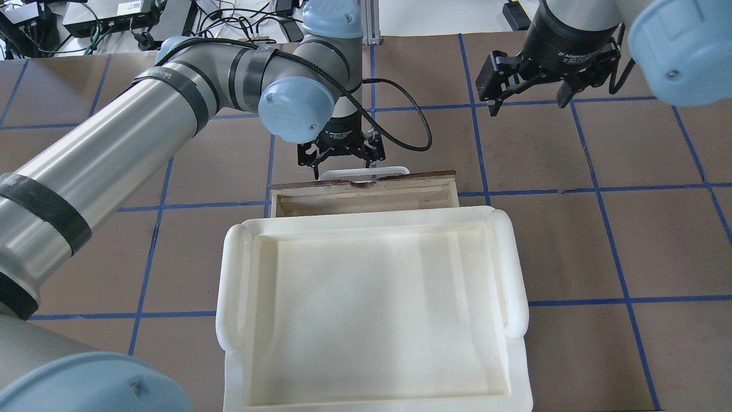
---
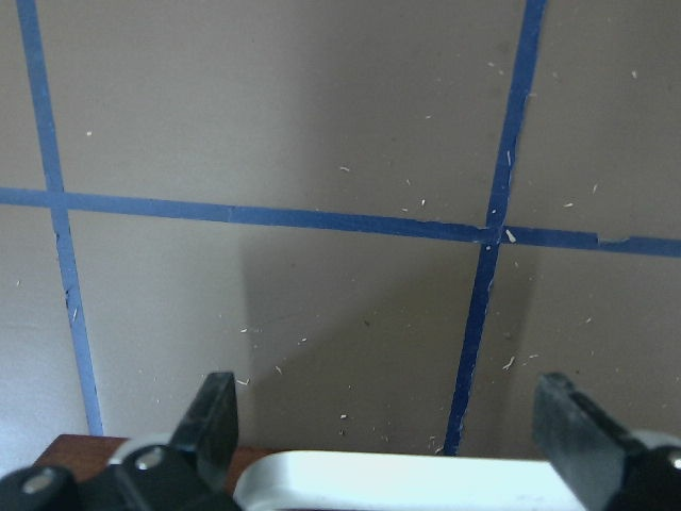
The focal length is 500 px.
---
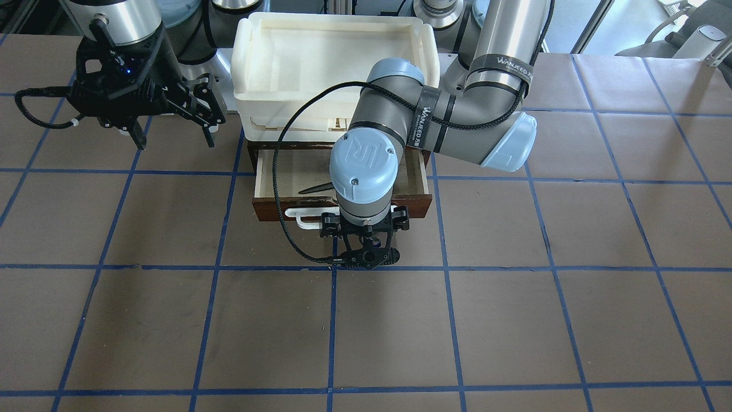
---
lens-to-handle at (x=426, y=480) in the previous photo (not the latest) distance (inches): 6.5
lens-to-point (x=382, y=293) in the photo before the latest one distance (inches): 11.1
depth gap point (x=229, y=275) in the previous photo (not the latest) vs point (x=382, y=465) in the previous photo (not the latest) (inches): 4.7
